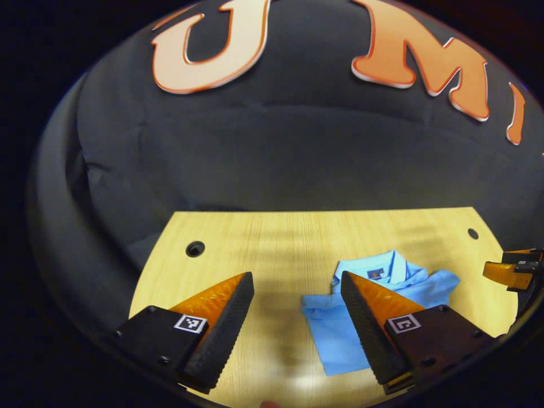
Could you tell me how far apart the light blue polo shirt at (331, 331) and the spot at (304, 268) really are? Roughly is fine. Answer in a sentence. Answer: distance from the light blue polo shirt at (331, 331) to the spot at (304, 268) is roughly 17 centimeters
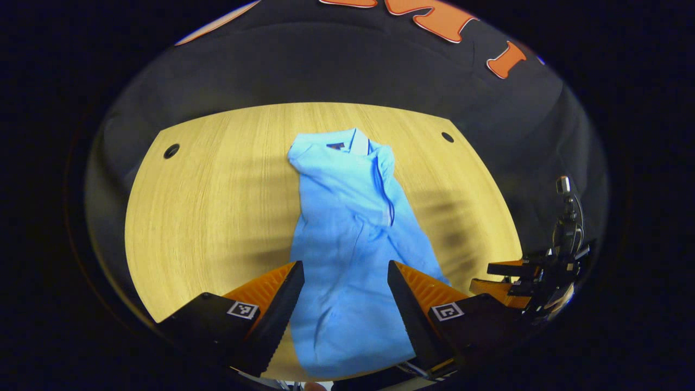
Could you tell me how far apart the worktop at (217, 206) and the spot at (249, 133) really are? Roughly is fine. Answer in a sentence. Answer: distance from the worktop at (217, 206) to the spot at (249, 133) is roughly 21 centimeters
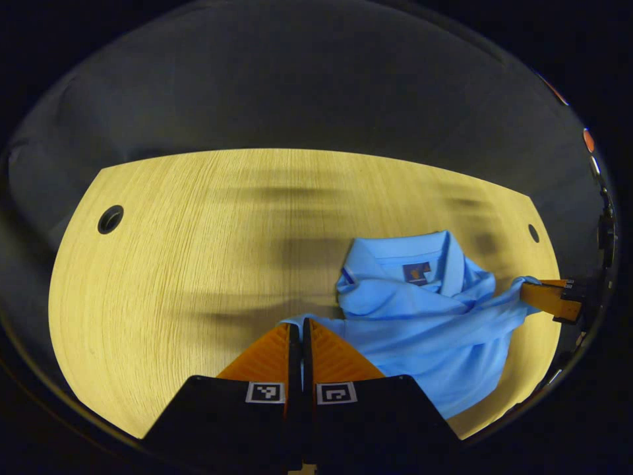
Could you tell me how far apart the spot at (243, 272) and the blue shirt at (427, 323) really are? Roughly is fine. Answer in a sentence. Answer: distance from the spot at (243, 272) to the blue shirt at (427, 323) is roughly 20 centimeters
